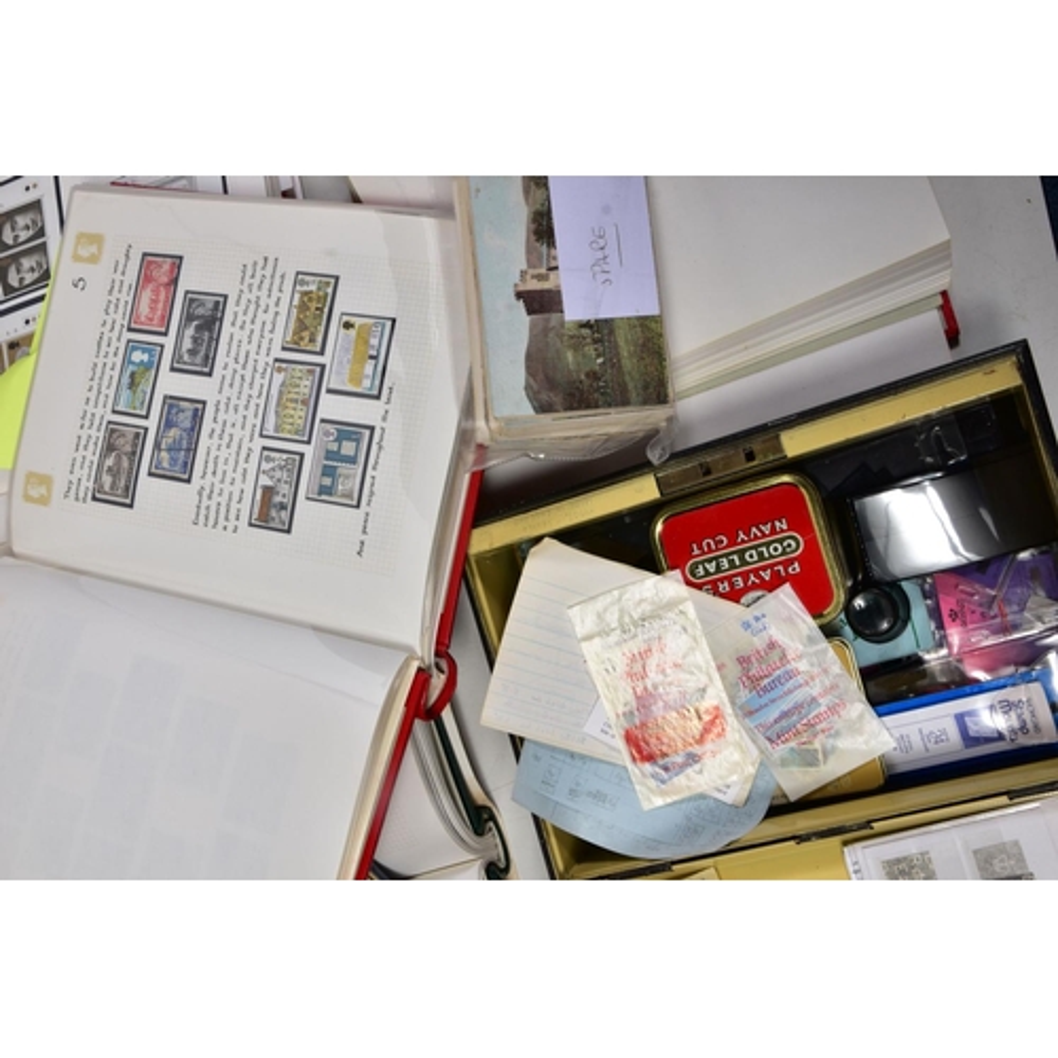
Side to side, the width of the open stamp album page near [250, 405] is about 24.5 cm.
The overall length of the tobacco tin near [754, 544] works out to 10.7 cm.
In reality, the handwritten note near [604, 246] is 4.9 cm wide.
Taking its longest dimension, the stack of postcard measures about 15.1 cm.
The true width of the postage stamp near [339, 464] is 2.9 cm.
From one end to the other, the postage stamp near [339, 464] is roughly 4.5 cm.
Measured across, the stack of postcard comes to 10.1 cm.
